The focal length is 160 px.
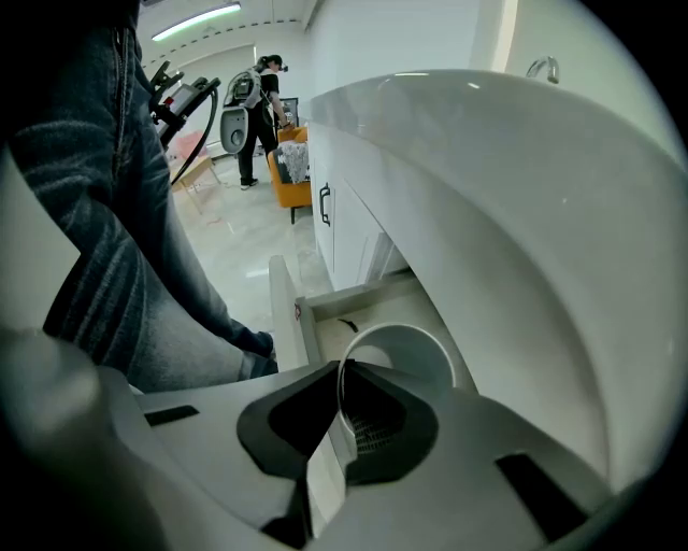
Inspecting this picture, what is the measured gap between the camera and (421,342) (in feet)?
0.383

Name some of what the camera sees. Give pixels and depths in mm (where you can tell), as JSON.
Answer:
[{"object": "white round cup", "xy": [414, 350], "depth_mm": 121}, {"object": "white sink", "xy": [505, 214]}, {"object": "open drawer", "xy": [283, 313], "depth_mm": 131}]

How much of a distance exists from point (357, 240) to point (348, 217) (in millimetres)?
57

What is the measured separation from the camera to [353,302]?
0.238 m

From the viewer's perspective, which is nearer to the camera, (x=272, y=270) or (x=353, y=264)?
(x=272, y=270)

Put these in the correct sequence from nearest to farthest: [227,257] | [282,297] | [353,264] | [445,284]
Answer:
[445,284], [282,297], [353,264], [227,257]

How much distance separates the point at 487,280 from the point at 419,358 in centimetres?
8.3

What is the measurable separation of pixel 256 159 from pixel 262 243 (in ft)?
7.747

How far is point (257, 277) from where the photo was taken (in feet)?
3.014

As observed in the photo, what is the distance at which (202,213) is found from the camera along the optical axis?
4.334ft

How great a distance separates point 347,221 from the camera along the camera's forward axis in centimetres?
31.7

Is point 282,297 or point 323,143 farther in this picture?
point 323,143

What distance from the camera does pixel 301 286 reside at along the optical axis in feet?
2.929

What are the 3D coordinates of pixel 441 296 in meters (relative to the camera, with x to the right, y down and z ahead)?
(0.080, 0.013, 0.120)

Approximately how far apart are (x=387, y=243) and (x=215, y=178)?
2.961m

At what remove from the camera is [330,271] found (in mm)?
697

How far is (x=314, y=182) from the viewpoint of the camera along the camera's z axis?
0.597 m

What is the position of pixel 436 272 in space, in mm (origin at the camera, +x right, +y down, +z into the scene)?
(75, -6, 118)
